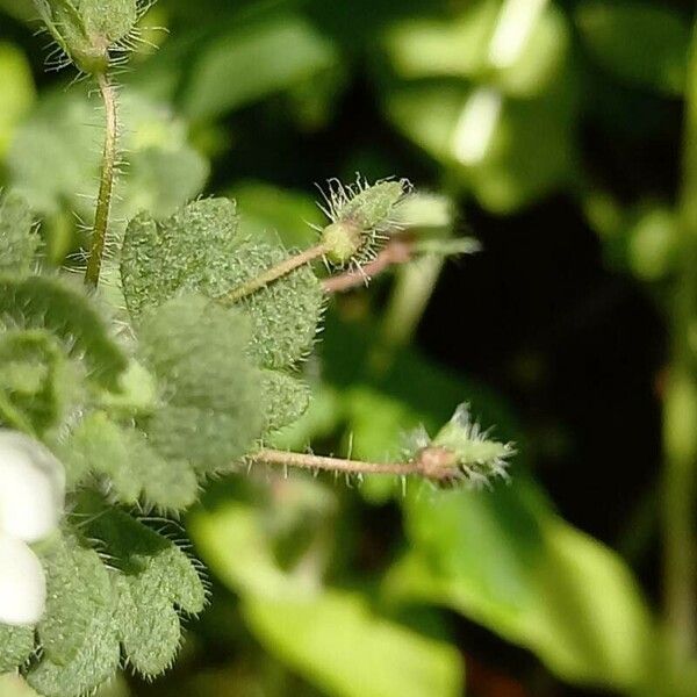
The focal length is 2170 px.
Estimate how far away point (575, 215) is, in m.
0.19
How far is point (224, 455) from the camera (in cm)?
9.8
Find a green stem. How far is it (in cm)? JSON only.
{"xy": [103, 184], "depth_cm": 10.5}
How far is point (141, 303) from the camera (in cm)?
10.8
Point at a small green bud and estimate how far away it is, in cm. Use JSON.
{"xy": [360, 217], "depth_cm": 10.9}
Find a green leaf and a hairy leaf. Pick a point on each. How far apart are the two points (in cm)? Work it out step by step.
Green leaf: at (529, 582), depth ≈ 16.3 cm
Hairy leaf: at (221, 271), depth ≈ 10.9 cm
Difference across the image ≈ 2.9 cm
Depth difference = 16.3 - 10.9 = 5.4 cm
Total distance = √(difference across the image² + depth difference²) = √(2.9² + 5.4²) = 6.1 cm
